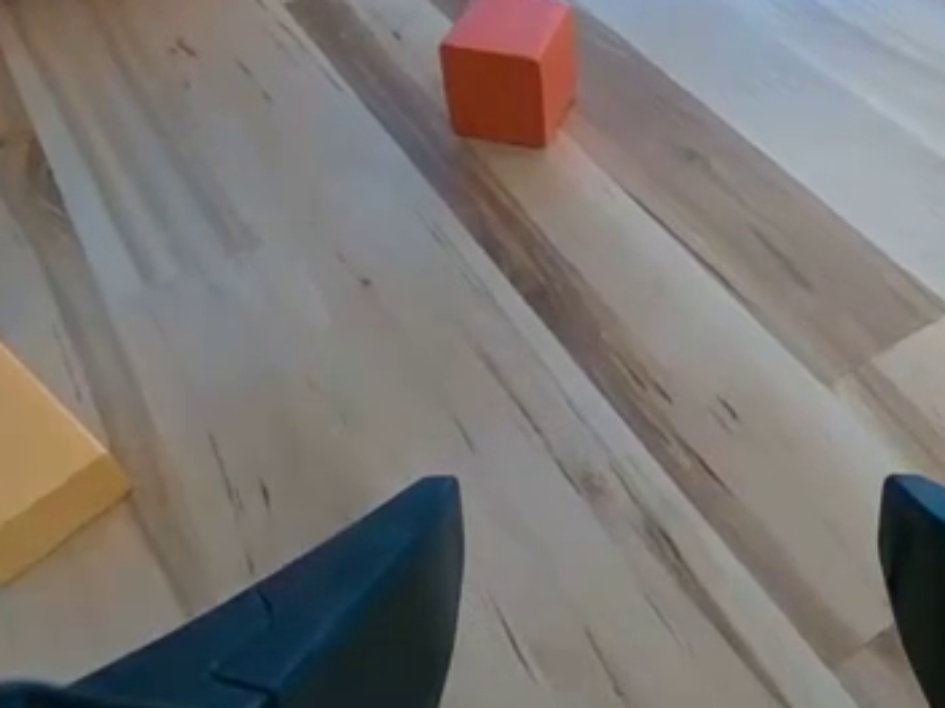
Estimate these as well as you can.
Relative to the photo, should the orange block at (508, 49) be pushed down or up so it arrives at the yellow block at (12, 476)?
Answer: down
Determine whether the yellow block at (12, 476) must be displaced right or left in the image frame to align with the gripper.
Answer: right
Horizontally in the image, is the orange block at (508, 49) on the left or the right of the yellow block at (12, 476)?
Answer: right
